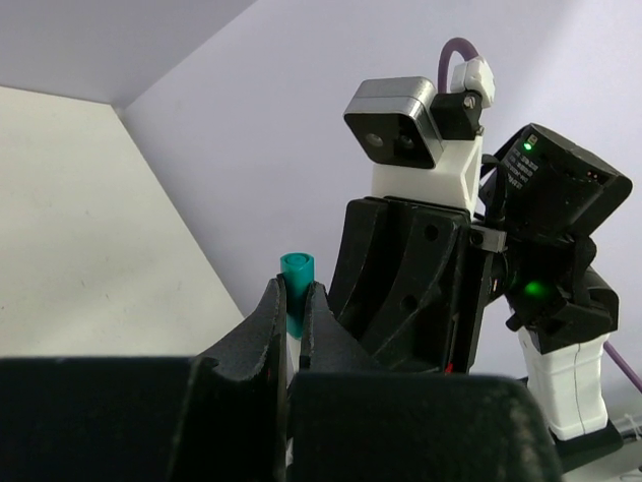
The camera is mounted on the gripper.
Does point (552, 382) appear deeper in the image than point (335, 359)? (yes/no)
Yes

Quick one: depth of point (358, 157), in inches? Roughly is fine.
29 inches

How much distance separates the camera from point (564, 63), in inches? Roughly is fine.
26 inches

